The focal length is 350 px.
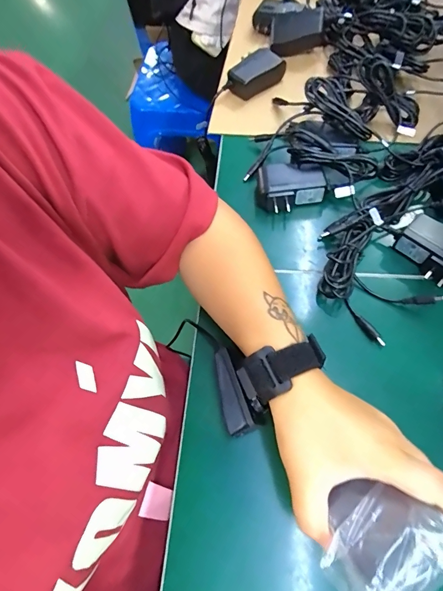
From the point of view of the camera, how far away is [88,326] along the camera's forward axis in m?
0.23

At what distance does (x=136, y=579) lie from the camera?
330 millimetres

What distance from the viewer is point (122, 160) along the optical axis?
24.9cm

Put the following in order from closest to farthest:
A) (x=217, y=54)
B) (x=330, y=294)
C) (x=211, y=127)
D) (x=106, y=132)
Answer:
(x=106, y=132), (x=330, y=294), (x=211, y=127), (x=217, y=54)

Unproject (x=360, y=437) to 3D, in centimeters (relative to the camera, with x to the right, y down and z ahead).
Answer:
(8.7, 8.9, 22.2)

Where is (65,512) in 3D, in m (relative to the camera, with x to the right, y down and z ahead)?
(-0.091, 0.126, 0.205)

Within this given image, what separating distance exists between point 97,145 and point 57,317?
11.6 centimetres

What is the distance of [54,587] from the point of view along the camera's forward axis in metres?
0.20

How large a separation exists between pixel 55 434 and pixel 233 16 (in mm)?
838

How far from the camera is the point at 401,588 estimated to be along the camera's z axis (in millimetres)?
174

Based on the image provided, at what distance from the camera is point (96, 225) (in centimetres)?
24.3

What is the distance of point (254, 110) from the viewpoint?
1.557 feet

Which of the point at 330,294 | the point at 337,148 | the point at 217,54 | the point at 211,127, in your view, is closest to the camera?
the point at 330,294

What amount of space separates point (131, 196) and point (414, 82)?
41.1 cm

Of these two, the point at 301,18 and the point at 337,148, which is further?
the point at 301,18

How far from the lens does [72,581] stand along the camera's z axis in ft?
0.69

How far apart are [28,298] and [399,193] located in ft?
1.18

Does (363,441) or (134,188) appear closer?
(363,441)

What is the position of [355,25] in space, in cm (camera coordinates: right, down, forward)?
(17.5, -35.2, 46.2)

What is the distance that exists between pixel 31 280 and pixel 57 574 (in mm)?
165

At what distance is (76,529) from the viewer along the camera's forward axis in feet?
0.68

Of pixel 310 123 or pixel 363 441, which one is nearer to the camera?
pixel 363 441
